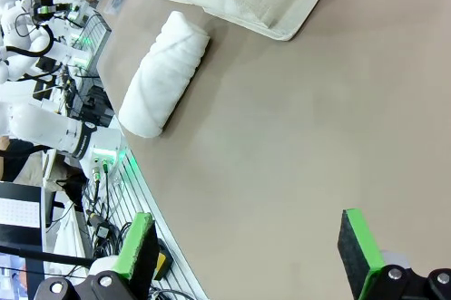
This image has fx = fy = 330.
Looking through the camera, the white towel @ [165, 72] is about 51.3 centimetres away.
